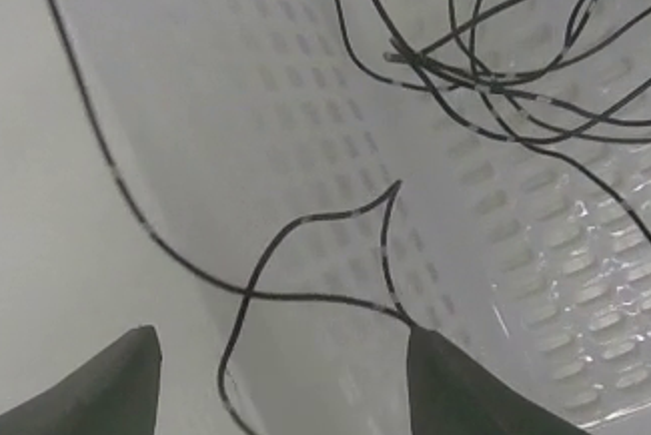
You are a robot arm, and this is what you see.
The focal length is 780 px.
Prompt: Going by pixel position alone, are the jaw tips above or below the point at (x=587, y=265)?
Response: Below

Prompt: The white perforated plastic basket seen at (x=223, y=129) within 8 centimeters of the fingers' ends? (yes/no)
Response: No

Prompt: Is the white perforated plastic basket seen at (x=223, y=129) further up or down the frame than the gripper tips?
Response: Up

